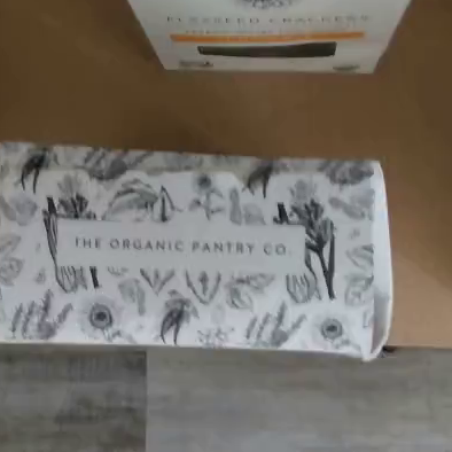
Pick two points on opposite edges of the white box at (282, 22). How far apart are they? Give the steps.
Real size ≈ 11.6 cm
Endpoints: (141, 22), (397, 22)
Size in the image = 397 − 141 = 256 px
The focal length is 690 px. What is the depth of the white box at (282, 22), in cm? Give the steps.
Distance = focal length × real size / size in the image = 690 × 11.6 / 256 = 31.3 cm
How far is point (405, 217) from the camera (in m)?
0.387
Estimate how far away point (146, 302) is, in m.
0.212
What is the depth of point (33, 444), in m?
0.476
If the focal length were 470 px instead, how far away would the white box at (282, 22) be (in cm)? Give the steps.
Distance = focal length × real size / size in the image = 470 × 11.6 / 256 = 21.3 cm
